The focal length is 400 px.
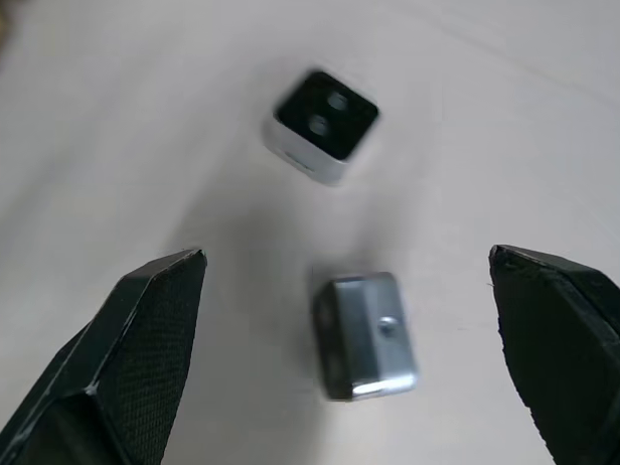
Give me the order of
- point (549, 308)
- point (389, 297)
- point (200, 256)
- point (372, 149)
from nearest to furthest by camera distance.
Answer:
point (549, 308)
point (200, 256)
point (389, 297)
point (372, 149)

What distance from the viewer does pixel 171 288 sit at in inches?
3.12

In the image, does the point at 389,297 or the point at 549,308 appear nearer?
the point at 549,308

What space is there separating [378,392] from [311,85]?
0.145 m

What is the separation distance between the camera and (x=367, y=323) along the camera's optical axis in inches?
5.87

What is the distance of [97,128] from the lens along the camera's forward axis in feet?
0.583

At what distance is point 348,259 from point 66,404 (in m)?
0.143

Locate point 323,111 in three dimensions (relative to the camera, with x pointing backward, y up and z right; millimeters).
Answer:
(-194, 59, 6)

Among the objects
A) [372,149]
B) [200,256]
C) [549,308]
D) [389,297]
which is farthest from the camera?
[372,149]

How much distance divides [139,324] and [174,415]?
24mm

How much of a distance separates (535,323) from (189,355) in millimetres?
74

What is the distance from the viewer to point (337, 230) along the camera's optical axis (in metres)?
0.193

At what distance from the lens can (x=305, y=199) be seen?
195mm

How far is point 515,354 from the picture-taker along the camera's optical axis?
86 mm

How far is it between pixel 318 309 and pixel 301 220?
45mm

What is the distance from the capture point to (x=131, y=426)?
62 millimetres

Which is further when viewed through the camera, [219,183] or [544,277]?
[219,183]

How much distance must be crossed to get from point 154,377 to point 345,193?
14.8cm

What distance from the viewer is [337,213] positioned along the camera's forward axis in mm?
196

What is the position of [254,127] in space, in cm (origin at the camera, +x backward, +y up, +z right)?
(-20.4, 5.4, -2.9)

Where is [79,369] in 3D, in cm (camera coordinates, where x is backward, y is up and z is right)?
(-5.7, -2.0, -3.4)

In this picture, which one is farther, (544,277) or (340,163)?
(340,163)

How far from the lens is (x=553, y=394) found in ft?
0.238
